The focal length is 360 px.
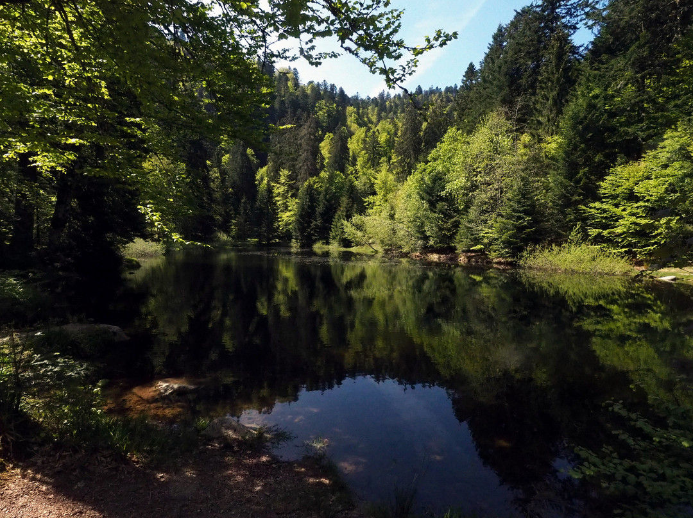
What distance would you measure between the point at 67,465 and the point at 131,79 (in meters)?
5.10

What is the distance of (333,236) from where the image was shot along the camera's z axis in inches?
2141

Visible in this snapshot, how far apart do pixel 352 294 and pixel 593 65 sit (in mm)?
29631

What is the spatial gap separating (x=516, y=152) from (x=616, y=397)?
28.5 m

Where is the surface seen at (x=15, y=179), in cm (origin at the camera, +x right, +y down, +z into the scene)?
(-1121, -271, 1206)

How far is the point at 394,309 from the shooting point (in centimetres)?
1523

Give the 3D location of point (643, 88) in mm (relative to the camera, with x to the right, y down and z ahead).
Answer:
(21424, -12299, 25688)

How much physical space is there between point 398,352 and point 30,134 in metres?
9.41

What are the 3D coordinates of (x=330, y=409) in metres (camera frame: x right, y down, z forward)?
(-0.33, 3.02, 7.12)

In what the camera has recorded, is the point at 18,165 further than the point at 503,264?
No

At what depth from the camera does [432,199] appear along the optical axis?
3631cm

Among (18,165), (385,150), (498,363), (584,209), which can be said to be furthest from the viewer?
(385,150)

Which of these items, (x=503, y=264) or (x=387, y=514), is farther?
(x=503, y=264)

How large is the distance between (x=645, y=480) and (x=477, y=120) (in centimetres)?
4495

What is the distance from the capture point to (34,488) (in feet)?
11.2

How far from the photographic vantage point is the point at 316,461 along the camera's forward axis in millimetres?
5223

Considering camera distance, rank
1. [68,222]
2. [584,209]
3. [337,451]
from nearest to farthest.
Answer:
[337,451], [68,222], [584,209]

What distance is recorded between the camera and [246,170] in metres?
74.2

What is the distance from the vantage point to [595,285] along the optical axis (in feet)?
65.8

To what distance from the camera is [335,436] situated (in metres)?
6.20

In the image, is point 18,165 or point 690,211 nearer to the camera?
point 690,211

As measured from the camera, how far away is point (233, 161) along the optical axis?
75.9 metres

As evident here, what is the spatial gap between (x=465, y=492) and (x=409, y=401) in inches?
109
